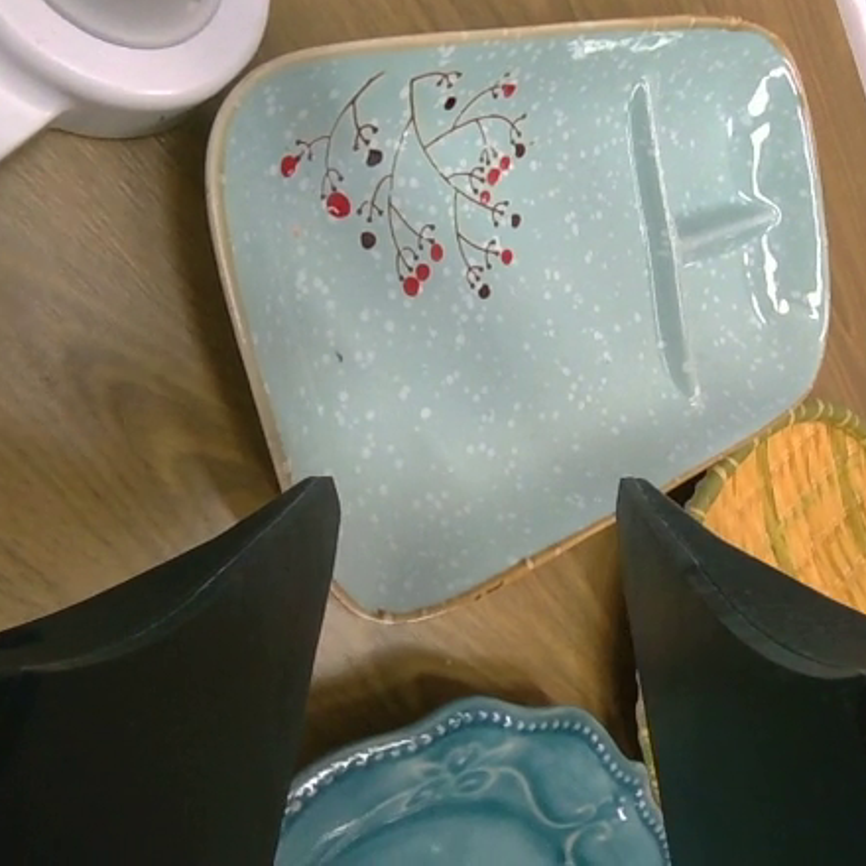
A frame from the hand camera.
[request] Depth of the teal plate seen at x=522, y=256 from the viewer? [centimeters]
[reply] 21.5 centimeters
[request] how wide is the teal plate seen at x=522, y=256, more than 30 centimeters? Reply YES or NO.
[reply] NO
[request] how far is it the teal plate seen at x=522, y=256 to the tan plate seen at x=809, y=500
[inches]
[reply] 7.0 inches
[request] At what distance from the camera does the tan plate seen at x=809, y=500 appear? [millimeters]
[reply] 318 millimeters
